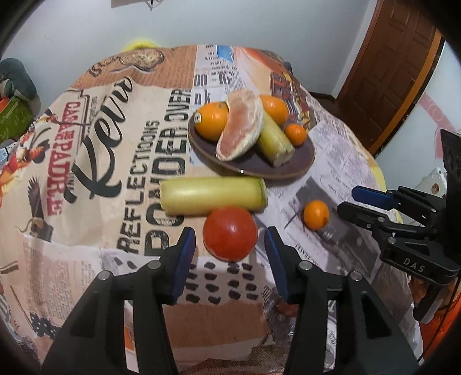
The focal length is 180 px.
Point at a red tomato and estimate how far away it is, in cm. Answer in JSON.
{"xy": [229, 228], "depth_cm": 13.9}
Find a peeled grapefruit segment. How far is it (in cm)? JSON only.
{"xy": [242, 130], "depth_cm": 19.7}
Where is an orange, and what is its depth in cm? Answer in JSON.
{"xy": [316, 215], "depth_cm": 17.8}
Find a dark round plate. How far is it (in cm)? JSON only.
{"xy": [252, 163], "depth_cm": 22.6}
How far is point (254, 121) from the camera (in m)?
0.197
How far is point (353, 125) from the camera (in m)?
1.607
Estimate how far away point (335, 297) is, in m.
0.058
